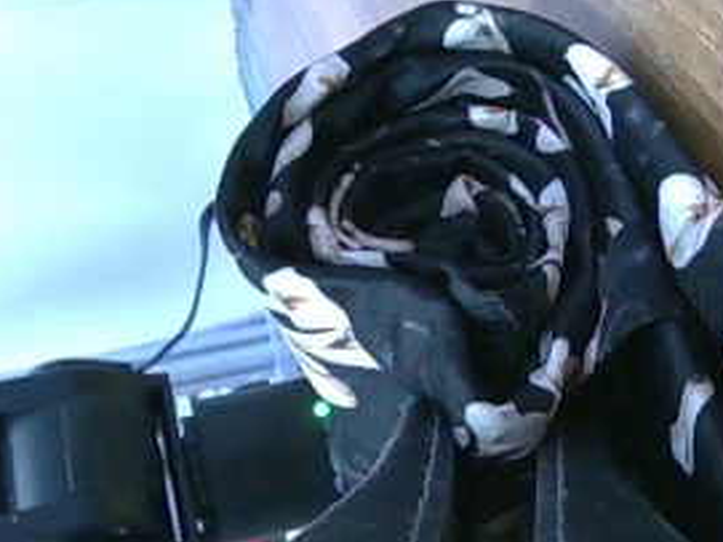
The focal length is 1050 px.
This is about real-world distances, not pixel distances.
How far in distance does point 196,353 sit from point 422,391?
65.6cm

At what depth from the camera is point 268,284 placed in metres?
0.141

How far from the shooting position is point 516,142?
0.470ft

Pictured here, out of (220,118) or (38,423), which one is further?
(220,118)

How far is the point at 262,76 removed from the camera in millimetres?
557

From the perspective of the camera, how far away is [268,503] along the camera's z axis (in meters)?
0.425

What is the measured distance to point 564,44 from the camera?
139mm

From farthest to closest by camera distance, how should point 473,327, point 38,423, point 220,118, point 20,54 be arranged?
point 220,118 > point 20,54 > point 38,423 > point 473,327

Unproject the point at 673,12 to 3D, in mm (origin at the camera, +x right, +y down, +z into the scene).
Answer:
(38, -32, 124)

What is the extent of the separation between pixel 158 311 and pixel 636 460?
27.95 inches

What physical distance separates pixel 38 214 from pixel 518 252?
623 mm

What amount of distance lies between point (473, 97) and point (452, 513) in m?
0.073

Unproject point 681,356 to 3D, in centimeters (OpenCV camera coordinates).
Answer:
(3.4, 0.9, 10.9)

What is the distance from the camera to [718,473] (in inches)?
3.97

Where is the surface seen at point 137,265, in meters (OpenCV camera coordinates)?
(-0.151, -0.004, 0.765)

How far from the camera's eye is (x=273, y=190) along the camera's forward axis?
5.92 inches

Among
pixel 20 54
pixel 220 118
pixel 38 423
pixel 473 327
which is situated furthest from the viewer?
pixel 220 118

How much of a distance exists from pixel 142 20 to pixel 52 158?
0.113 meters

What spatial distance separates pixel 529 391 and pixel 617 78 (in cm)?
4.3

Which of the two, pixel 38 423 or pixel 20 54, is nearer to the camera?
pixel 38 423

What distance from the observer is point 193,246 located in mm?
765

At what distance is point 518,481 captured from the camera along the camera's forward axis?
0.398 feet
